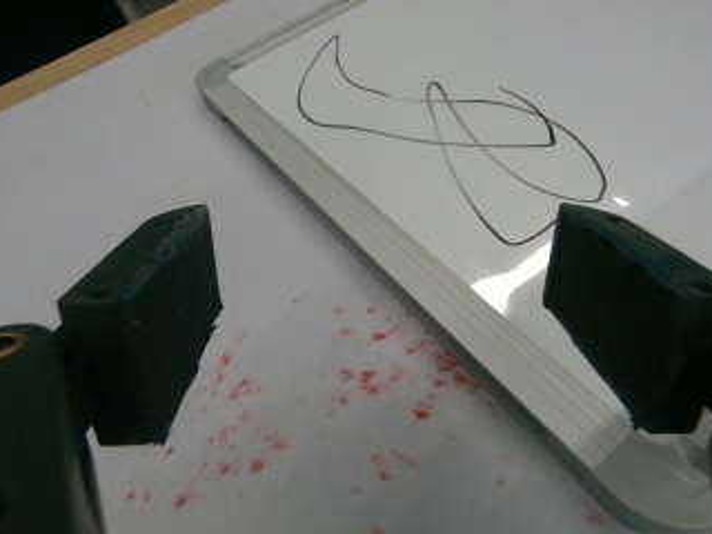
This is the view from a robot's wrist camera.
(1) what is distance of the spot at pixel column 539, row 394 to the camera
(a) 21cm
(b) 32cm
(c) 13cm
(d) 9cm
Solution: c
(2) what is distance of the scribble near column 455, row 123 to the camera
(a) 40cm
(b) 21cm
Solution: b
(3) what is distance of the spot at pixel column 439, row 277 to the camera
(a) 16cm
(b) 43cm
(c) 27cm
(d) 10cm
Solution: a
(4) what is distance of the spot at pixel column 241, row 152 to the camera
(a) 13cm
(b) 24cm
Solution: b
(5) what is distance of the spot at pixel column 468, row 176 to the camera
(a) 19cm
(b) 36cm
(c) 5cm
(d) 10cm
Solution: a
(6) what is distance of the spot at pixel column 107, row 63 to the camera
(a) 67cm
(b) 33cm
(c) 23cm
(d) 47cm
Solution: b
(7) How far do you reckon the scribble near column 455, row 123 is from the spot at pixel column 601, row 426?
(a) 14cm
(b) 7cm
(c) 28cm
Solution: a
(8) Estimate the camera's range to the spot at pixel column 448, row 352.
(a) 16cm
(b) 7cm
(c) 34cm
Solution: a
